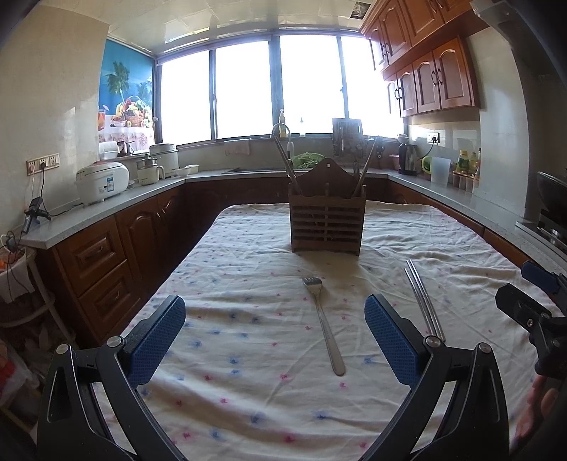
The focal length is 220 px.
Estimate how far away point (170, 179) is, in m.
1.475
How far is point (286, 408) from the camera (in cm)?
14.9
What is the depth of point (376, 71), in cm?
143.1
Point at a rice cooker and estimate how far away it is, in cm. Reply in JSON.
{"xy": [99, 181], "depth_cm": 89.0}
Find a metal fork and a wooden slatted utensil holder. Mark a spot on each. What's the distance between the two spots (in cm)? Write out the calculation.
Metal fork: at (314, 284), depth ~ 32.1 cm
Wooden slatted utensil holder: at (325, 218), depth ~ 40.7 cm
Gap in the image plane ~ 11.1 cm
Depth gap = 40.7 - 32.1 = 8.6 cm
Straight-line distance = sqrt(gap in the image plane**2 + depth gap**2) = sqrt(11.1**2 + 8.6**2) = 14.0 cm
